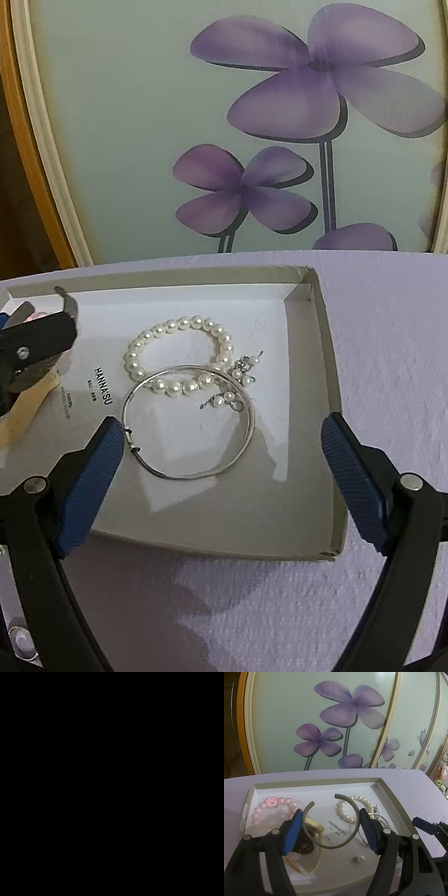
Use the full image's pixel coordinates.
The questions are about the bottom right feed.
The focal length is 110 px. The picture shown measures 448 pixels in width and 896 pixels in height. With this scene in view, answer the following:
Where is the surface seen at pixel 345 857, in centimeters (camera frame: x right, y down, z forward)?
(1.5, 10.8, 12.8)

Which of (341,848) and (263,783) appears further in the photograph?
(263,783)

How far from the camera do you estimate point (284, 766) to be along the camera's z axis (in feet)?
1.894

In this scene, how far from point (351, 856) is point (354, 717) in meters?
0.611

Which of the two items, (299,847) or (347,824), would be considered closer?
(299,847)

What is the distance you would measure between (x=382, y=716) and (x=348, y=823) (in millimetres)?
674

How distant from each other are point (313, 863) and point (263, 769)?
621 mm

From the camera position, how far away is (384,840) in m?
0.066

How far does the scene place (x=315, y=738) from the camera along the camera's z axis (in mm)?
528

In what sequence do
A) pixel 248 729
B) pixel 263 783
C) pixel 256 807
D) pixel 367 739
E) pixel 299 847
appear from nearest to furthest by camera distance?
pixel 299 847, pixel 256 807, pixel 263 783, pixel 248 729, pixel 367 739

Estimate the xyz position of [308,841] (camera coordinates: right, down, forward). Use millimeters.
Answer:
(-39, 83, 134)

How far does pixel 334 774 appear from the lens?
276 mm

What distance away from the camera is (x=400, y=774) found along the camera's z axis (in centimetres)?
35.9

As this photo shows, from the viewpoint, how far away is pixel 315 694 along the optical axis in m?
0.361

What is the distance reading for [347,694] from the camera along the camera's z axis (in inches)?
15.60

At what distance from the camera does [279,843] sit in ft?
0.199

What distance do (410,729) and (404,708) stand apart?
9.34 inches
